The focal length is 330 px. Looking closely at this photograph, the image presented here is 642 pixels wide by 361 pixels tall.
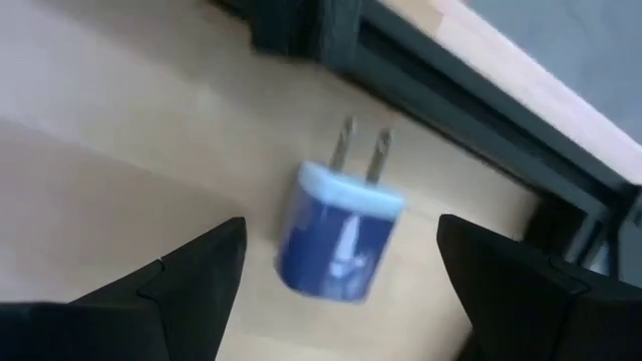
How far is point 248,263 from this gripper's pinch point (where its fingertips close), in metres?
0.038

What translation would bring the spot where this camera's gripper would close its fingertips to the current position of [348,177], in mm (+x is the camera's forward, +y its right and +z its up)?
(8, 0, 19)

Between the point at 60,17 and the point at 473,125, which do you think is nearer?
the point at 60,17

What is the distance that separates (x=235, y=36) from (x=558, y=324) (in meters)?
0.105

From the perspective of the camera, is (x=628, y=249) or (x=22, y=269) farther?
(x=628, y=249)

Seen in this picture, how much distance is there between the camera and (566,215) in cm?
13.6

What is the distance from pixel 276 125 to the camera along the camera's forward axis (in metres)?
0.106

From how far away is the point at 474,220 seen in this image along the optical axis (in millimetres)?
138

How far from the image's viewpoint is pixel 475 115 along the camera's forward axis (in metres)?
0.107

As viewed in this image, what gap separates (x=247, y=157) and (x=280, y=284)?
0.048 m

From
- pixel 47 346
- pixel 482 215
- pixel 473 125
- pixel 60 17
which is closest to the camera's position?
pixel 47 346

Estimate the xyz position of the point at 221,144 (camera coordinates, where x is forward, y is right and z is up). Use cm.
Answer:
(10.3, -3.1, 1.0)

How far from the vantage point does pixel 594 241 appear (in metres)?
0.135

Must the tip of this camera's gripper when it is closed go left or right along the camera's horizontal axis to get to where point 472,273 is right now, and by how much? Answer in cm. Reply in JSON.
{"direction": "right", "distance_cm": 3.1}

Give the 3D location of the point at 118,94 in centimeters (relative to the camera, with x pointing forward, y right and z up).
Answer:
(9.2, -5.7, 2.4)

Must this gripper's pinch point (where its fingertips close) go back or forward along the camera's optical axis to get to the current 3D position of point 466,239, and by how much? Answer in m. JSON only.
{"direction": "back", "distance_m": 0.019}

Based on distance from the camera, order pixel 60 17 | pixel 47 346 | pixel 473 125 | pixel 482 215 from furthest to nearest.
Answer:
pixel 482 215
pixel 473 125
pixel 60 17
pixel 47 346

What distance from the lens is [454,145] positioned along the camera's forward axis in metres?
0.127

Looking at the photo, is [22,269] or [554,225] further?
[554,225]

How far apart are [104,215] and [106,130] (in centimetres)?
2.6

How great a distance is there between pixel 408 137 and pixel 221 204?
0.070 m

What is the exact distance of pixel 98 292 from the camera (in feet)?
0.197

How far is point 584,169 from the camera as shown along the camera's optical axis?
123 mm

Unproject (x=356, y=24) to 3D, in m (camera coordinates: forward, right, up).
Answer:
(0.080, 0.009, 0.038)

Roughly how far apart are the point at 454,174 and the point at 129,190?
116 mm

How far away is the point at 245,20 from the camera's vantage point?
3.78 inches

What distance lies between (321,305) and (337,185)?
0.062 meters
